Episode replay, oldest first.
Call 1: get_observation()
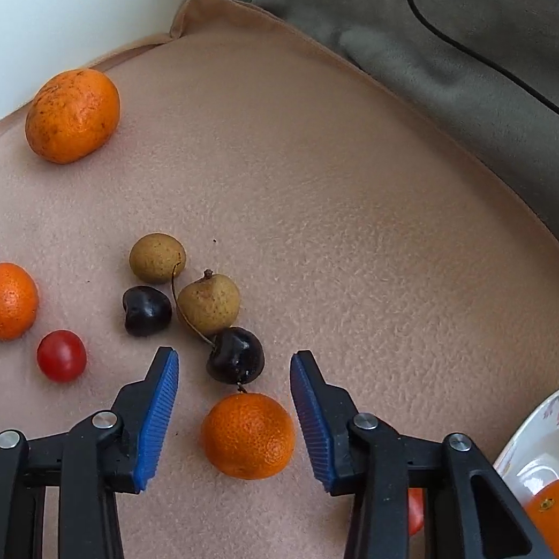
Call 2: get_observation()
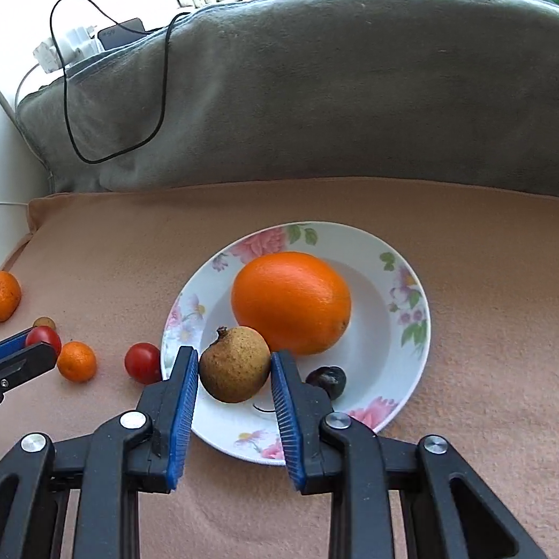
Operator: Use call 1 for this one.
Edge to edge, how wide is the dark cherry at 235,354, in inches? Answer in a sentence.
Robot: The real width of the dark cherry at 235,354 is roughly 1 inch.
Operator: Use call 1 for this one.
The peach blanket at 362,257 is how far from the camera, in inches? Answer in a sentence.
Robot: The peach blanket at 362,257 is at a depth of 7 inches.
